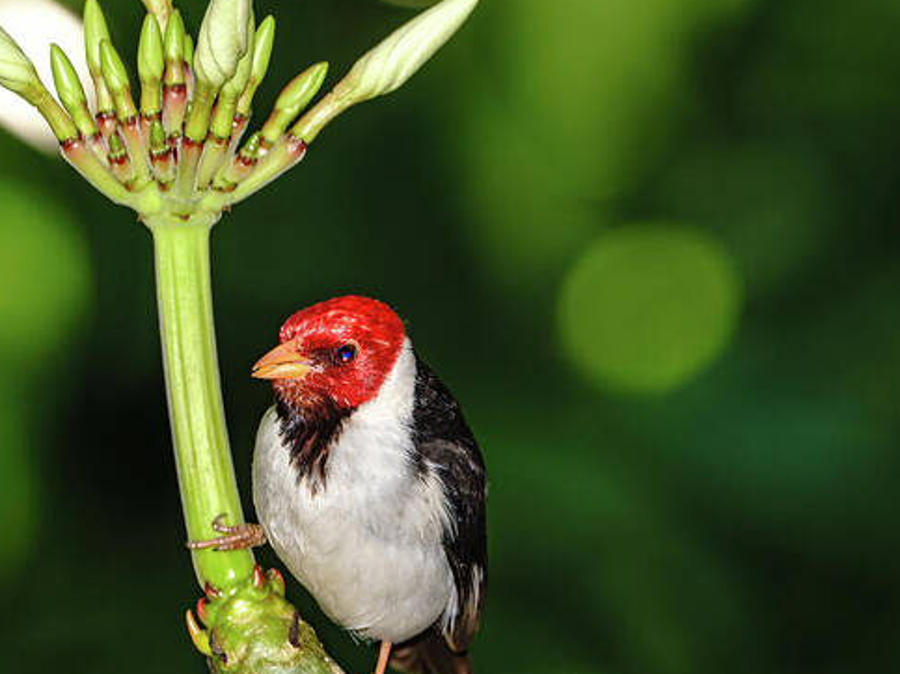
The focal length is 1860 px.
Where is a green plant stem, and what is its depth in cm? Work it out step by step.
Pixel: (196, 395)
Edge pixels: (174, 220), (222, 589)
Size in pixels = √((222 - 174)² + (589 - 220)²) = 372 px
Physical size ≈ 8.5 cm
Depth = focal length · physical size / size in pixels = 1860 · 8.5 / 372 = 42.5 cm
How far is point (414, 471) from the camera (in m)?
0.553
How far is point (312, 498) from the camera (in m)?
0.533
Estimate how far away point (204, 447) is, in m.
0.422
